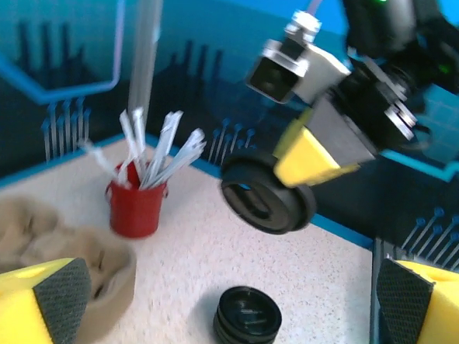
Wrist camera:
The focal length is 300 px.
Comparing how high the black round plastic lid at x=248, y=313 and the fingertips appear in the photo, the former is lower.
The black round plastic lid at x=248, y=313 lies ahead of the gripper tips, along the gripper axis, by 21.8 centimetres.
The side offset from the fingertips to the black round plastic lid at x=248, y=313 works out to 2.3 centimetres right.
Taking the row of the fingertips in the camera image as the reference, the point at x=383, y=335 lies below it.
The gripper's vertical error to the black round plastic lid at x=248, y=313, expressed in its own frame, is 30.9 centimetres down.
